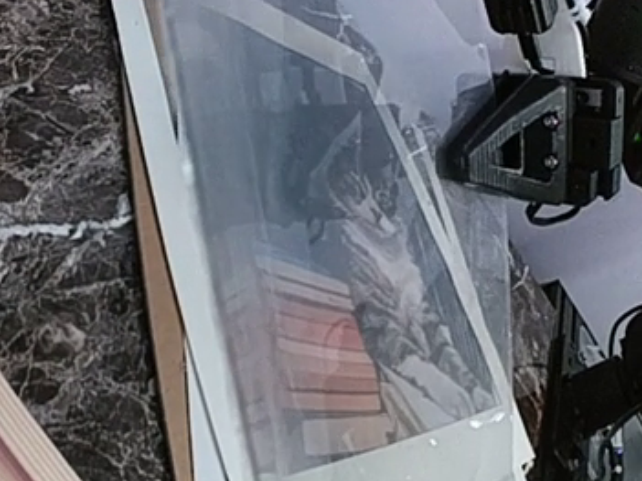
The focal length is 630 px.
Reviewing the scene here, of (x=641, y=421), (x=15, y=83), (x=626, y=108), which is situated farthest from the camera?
(x=641, y=421)

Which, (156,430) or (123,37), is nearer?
(156,430)

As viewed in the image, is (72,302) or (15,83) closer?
(72,302)

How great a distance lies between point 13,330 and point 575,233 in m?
0.691

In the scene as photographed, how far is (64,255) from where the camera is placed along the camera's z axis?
0.243m

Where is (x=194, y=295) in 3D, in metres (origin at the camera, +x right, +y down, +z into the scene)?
(-0.057, 0.025, 0.282)

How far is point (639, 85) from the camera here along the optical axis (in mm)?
347

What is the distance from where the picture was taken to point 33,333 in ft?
0.708

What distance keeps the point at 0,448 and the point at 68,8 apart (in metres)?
0.247

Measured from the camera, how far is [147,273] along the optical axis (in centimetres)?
26.9

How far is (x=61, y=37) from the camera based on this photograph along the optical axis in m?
0.298

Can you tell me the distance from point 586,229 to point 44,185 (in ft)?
2.186

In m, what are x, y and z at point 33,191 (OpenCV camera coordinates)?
(-0.121, -0.020, 0.245)

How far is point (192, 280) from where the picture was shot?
0.287 m

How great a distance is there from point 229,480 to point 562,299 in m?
0.597

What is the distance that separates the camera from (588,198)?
1.044ft

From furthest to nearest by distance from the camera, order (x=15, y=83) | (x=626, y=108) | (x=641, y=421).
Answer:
1. (x=641, y=421)
2. (x=626, y=108)
3. (x=15, y=83)

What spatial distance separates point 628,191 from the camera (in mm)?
705

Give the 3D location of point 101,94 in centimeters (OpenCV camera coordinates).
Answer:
(-11.3, -7.5, 30.4)

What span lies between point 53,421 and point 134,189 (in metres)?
0.123

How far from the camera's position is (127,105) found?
31.6 centimetres

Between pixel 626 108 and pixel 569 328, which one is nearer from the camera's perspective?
pixel 626 108

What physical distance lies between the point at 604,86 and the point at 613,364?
0.338m
